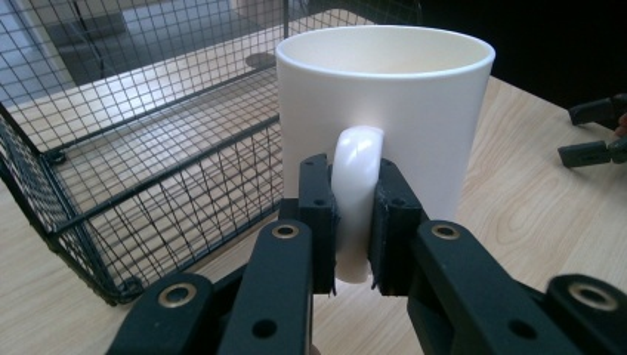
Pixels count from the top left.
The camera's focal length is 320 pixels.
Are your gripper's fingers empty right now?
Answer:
No, they're gripping a handle.
Depth of the spot at (516, 200) from the viewer? [centimetres]
Answer:
Close to 31.9 centimetres.
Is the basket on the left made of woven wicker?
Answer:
No, it's made of dark wire mesh.
closest to cam between the mug at (392, 117) and the spot at (235, 85)?
Answer:
The mug at (392, 117) is nearer.
how far away is the spot at (197, 225) from the camera in this shot
[centimetres]
Answer:
Depth: 27.6 centimetres.
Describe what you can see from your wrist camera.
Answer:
My black gripper is holding a plain white mug by its handle above a light wood-grain table. A dark wire mesh basket sits to the left. At the right edge, the black tips of what looks like another gripper are partly visible against a dark background.
